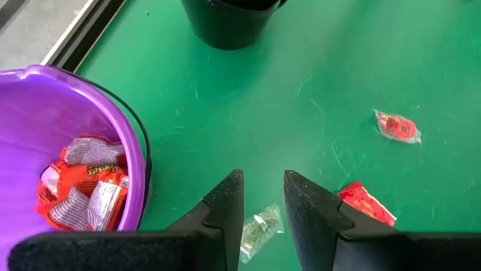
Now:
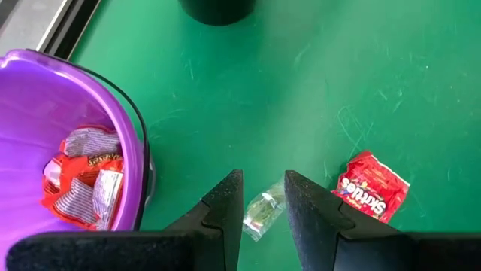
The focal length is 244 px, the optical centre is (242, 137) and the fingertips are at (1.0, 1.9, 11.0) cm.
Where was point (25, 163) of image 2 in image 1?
[23, 168]
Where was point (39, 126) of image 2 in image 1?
[41, 131]
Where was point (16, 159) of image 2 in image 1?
[15, 163]
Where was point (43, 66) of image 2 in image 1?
[62, 82]
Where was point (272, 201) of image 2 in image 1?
[263, 225]
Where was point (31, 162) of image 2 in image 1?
[30, 166]
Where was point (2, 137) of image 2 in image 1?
[3, 140]
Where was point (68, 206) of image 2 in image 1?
[63, 215]
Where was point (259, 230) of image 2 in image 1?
[249, 253]
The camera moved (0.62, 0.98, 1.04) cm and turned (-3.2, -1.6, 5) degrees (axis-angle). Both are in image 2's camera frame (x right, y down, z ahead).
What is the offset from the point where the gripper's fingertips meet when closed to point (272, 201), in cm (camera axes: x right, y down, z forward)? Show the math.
Match in image 1: (263, 225)
Lens distortion: small
Corrected for the turn = (263, 225) rotated by (3.2, 1.6, -5) degrees = (276, 208)
Disparity in y = 208 - 201 = 7 px, too small to triangulate
Depth by eye ≈ 27.1 cm
Right of the camera = (x - centre x) · depth / focal length = (272 - 242) · 27.1 / 244 = 3.3 cm
Down from the camera = (y - centre y) · depth / focal length = (201 - 137) · 27.1 / 244 = 7.1 cm
Offset = (right, down, depth) - fingertips = (3.3, 7.1, 27.1) - (1.0, 1.9, 11.0) = (2.3, 5.2, 16.1) cm
Would closing now pinch that exact spot? no
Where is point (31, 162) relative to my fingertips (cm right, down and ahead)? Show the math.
Match in image 1: (30, 166)
Lens distortion: small
Corrected for the turn = (30, 166) rotated by (3.2, 1.6, -5) degrees = (46, 169)
Disparity in x = 46 - 31 = 15 px
Pixels from centre = 46 - 242 = -196 px
Depth = (focal length · move right - pixels from centre · move ahead) / disparity = (244 · 0.62 - (-196) · 1.04) / 15 = (151.28 - (-203.84)) / 15 = 355.12 / 15 = 23.7 cm
Right of the camera ≈ -20.7 cm
Down from the camera ≈ 2.4 cm
Offset = (right, down, depth) - fingertips = (-20.7, 2.4, 23.7) - (1.0, 1.9, 11.0) = (-21.7, 0.5, 12.7) cm
Would closing now pinch that exact spot? no
